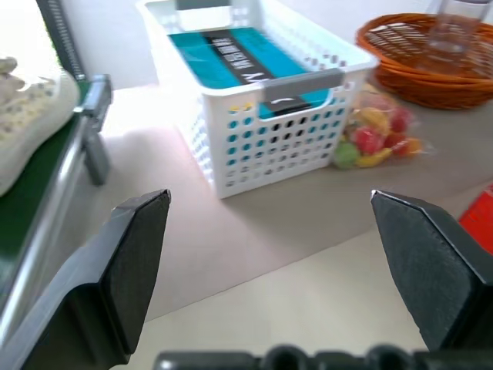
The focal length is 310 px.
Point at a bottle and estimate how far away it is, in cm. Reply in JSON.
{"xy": [459, 17], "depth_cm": 44.2}
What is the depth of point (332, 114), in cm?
29.3
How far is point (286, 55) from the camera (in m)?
0.380
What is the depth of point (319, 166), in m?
0.347
